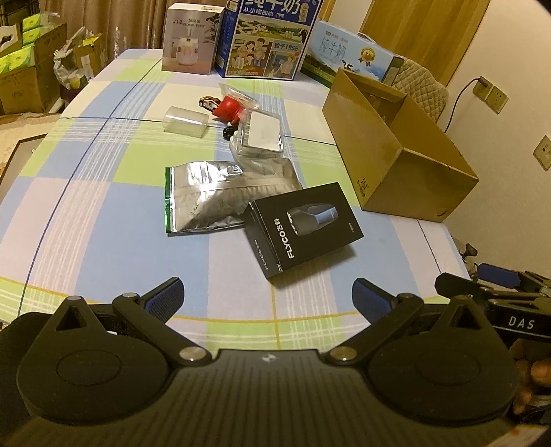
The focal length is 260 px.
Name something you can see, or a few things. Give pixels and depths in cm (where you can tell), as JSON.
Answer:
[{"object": "white humidifier box", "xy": [191, 37], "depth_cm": 49.8}, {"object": "bagged white pack", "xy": [263, 134], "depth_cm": 37.2}, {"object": "black FLYCO box", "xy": [305, 228], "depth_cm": 27.5}, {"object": "silver foil pouch", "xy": [206, 199], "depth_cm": 29.0}, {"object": "clear plastic tube", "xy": [186, 121]}]

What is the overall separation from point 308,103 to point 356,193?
0.325m

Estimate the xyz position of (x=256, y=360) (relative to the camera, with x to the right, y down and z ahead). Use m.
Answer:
(-0.003, 0.036, 0.058)

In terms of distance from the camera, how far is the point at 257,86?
0.609 meters

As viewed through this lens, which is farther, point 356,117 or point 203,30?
point 203,30

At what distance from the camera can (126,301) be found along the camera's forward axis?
8.4cm

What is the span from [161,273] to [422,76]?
1.076 metres

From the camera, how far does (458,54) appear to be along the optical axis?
694 millimetres

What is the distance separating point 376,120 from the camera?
0.363 m

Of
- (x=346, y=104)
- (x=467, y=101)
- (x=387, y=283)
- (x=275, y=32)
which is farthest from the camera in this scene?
(x=467, y=101)

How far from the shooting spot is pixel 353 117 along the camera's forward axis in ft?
1.446

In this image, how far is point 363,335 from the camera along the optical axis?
6.7cm

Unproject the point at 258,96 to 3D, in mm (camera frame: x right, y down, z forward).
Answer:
(-24, -295, 573)

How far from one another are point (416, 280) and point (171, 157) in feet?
1.388

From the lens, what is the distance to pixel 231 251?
29.5 cm

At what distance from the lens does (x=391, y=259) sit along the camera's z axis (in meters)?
0.351

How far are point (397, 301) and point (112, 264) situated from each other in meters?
0.270

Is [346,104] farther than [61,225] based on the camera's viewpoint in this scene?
Yes
